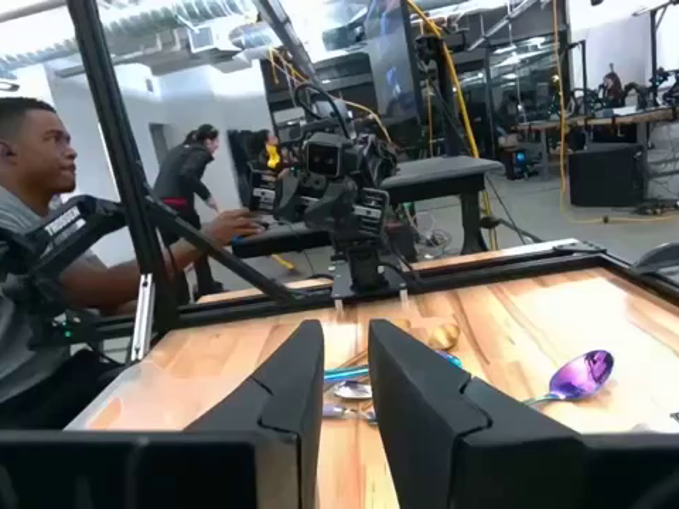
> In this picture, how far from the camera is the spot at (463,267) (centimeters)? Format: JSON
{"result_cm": 81.3}
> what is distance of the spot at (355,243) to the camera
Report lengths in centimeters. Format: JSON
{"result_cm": 77.3}
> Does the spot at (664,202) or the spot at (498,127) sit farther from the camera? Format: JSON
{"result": "spot at (498,127)"}
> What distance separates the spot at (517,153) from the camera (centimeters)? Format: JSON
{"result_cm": 516.0}
